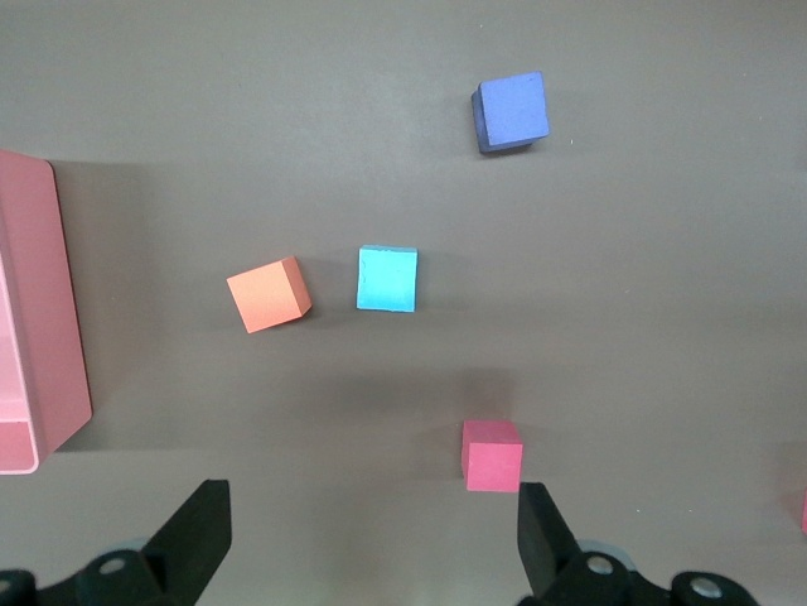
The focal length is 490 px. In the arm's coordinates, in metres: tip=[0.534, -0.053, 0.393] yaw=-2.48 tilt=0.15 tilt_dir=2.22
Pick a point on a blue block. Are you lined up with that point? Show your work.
Blue block: at (387, 268)
Spot straight below the gripper: (397, 292)
Error right in the image ~ -0.010 m
Error up in the image ~ 0.025 m
Image right, in the arm's axes = (cos(yaw), sin(yaw)) = (cos(-2.48), sin(-2.48)) = (-0.789, -0.614)
Image up, in the arm's axes = (-sin(yaw), cos(yaw)) = (0.614, -0.789)
Move = error right * image right + error up * image up = -0.010 * (-0.789, -0.614) + 0.025 * (0.614, -0.789) = (0.023, -0.014) m
New position = tip + move = (0.534, -0.053) + (0.023, -0.014) = (0.557, -0.067) m
Length of the move = sqrt(0.023**2 + (-0.014)**2) = 0.027 m
Lined up (within 0.02 m)? 0.027 >= 0.02, so no
